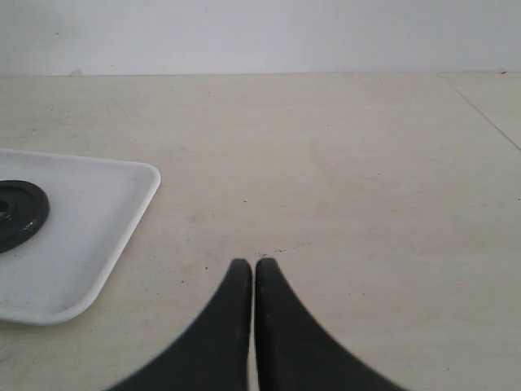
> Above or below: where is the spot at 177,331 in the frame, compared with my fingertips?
below
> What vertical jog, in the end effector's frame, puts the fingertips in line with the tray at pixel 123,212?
down by 9.0 cm
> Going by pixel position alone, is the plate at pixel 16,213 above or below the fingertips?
above
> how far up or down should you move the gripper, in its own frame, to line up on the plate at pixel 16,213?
down by 8.1 cm
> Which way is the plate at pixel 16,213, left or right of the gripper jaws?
left
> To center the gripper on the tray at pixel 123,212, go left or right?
left
